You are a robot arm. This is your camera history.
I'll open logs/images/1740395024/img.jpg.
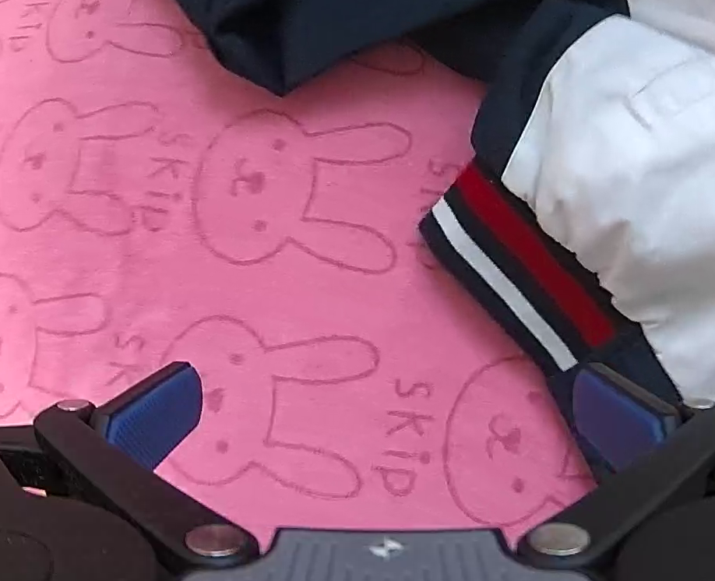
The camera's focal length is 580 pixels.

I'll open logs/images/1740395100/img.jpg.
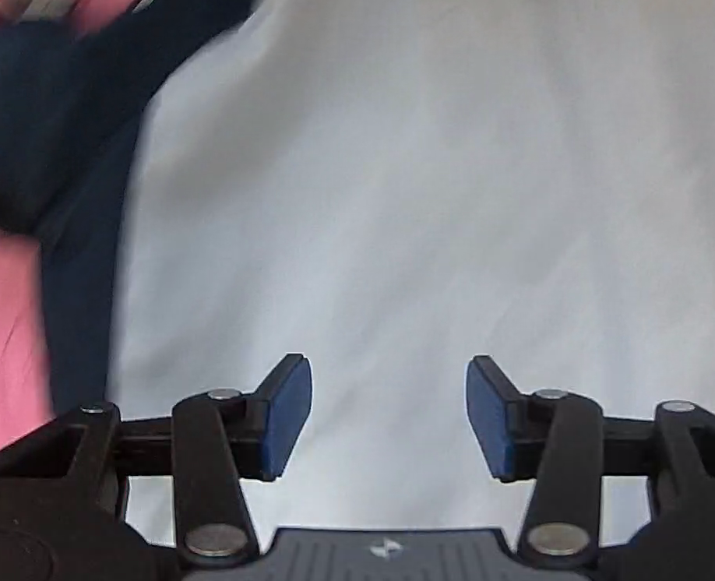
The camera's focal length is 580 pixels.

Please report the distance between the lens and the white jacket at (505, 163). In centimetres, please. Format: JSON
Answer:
{"answer_cm": 23}
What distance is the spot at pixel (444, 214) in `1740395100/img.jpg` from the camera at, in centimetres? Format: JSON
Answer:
{"answer_cm": 23}
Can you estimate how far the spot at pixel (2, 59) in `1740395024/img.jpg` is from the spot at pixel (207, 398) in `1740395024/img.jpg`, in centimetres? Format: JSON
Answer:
{"answer_cm": 25}
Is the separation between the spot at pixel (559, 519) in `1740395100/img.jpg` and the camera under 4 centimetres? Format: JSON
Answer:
{"answer": false}
